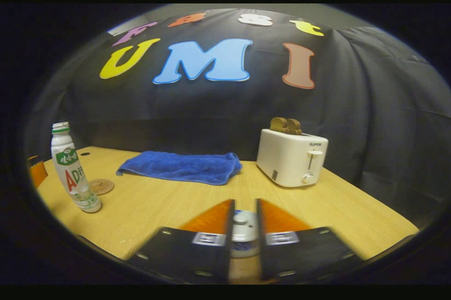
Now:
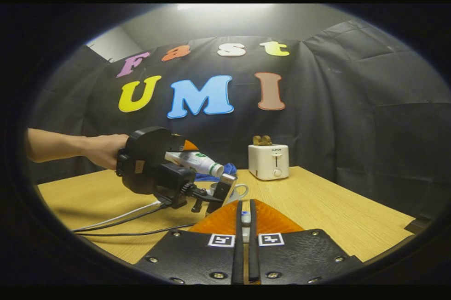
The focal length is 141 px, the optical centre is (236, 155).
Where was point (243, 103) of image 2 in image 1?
[263, 72]
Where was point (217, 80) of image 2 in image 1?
[233, 42]
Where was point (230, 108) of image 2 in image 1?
[244, 75]
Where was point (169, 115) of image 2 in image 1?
[156, 79]
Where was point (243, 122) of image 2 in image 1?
[258, 97]
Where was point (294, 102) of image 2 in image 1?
[324, 84]
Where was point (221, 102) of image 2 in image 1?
[232, 66]
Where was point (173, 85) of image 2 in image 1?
[171, 47]
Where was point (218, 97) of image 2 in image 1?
[229, 60]
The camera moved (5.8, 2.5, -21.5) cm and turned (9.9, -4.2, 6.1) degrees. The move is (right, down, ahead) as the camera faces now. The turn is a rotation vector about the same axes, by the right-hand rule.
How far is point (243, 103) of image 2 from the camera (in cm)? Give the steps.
Same point in image 1: (263, 72)
Lens distortion: too large to triangulate
Depth by eye ≈ 66.0 cm
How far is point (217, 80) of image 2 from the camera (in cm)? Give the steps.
Same point in image 1: (233, 42)
Lens distortion: too large to triangulate
Depth by eye ≈ 63.6 cm
